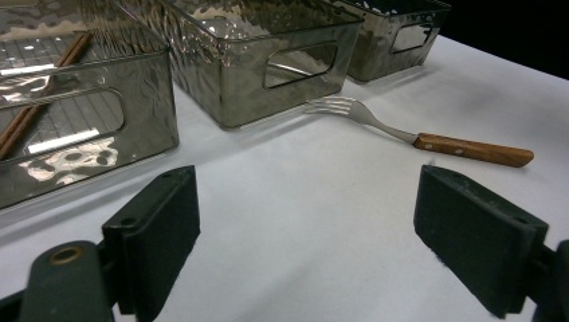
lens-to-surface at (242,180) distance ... 21 centimeters
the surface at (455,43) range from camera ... 52 centimeters
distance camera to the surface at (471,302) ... 16 centimeters
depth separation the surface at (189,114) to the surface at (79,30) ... 9 centimeters
